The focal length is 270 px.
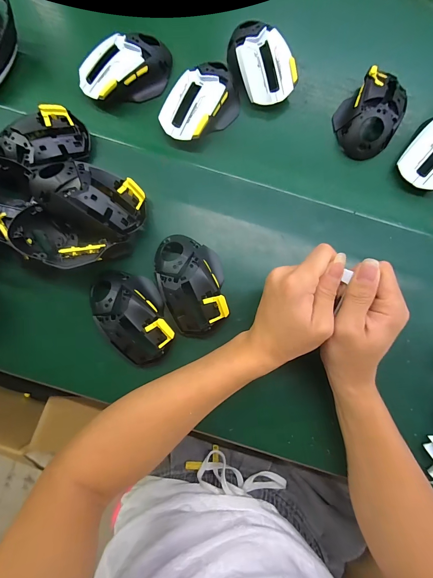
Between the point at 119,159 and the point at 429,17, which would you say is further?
the point at 429,17

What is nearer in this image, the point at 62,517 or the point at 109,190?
the point at 62,517

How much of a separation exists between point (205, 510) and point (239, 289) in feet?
0.896

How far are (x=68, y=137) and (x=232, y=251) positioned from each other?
230 millimetres

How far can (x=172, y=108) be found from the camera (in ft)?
1.070

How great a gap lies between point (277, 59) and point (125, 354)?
1.286ft

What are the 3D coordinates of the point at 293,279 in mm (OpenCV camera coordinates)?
(65, -8, 232)

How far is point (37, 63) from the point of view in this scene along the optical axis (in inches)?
14.72

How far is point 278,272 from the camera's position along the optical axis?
0.251 metres

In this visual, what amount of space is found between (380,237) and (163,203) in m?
0.268

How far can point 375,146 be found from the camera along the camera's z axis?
336 mm

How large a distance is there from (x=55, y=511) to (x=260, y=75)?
48.7cm

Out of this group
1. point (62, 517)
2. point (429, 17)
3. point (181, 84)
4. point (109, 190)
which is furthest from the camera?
point (429, 17)

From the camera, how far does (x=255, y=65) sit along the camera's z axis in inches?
13.04

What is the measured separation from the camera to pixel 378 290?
0.233 meters

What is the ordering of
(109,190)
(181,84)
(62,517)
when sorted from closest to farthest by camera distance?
(62,517) → (109,190) → (181,84)

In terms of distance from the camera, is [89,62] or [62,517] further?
[89,62]

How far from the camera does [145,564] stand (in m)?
0.292

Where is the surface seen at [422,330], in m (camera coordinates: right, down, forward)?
(0.245, 0.050, 0.327)

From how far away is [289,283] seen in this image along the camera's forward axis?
0.233m

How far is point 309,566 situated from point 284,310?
1.048ft

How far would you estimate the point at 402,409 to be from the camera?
323 millimetres

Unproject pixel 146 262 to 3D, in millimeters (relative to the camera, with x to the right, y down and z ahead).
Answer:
(-83, -32, 328)
